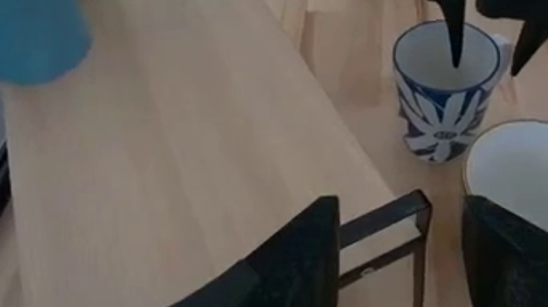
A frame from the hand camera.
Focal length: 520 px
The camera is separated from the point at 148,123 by 33.3cm.
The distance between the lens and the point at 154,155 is 31.6cm.
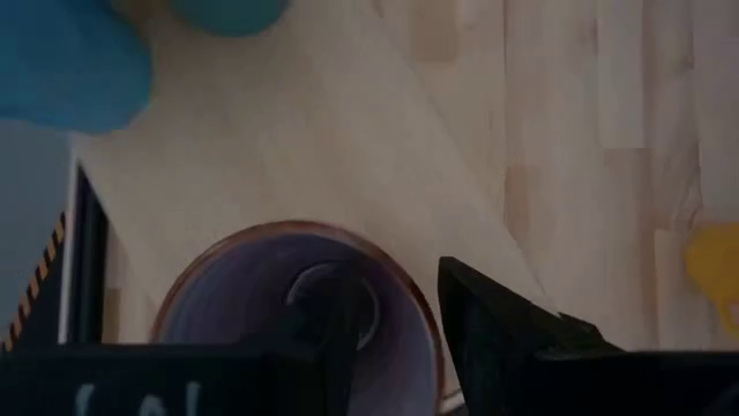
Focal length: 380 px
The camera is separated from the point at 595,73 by 35.9cm.
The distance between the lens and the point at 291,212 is 20.0cm.
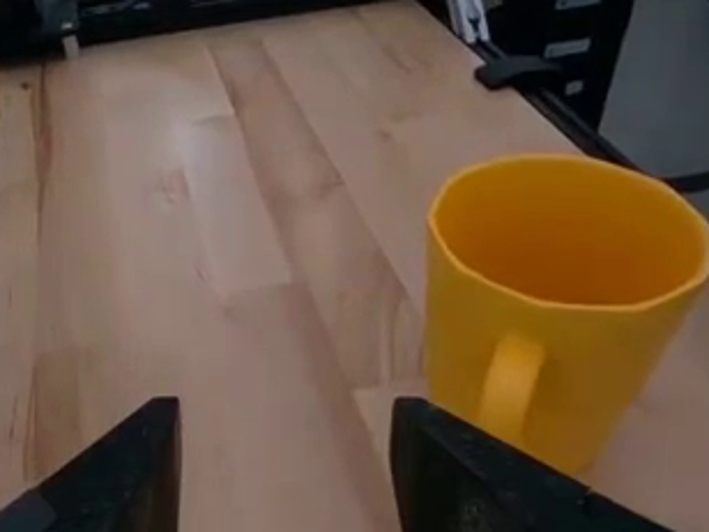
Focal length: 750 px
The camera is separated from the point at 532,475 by 8.3cm.
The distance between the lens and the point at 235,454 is 29.6cm.
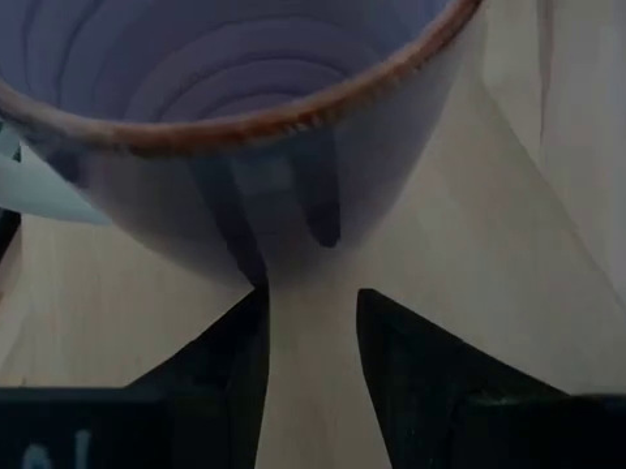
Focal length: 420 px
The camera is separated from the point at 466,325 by 13.0cm.
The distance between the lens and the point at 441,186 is 15.2cm.
